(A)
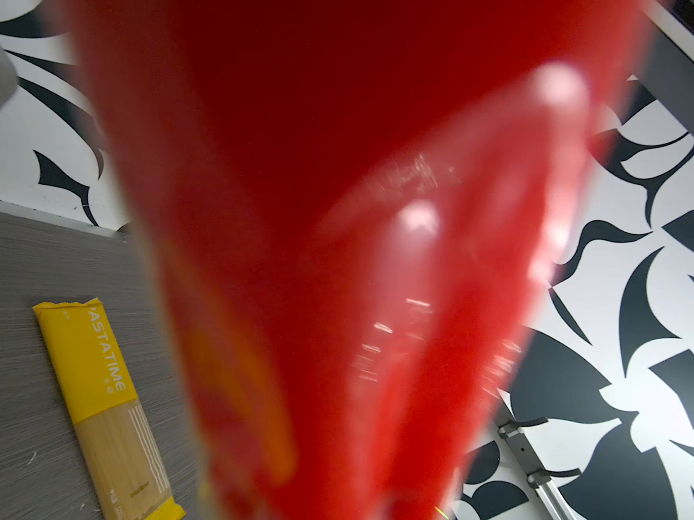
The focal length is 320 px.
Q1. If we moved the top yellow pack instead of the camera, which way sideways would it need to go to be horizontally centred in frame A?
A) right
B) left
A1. A

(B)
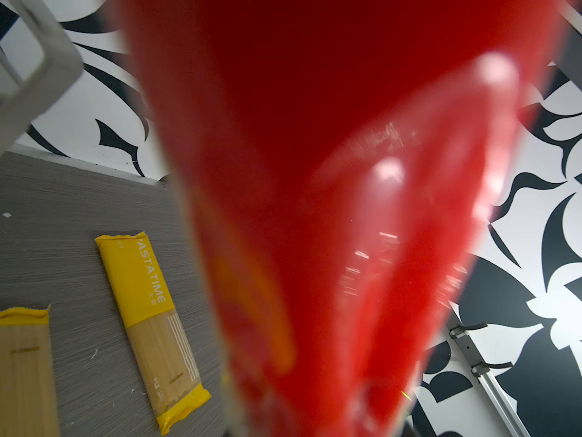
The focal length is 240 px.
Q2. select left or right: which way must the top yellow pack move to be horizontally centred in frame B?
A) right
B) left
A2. A

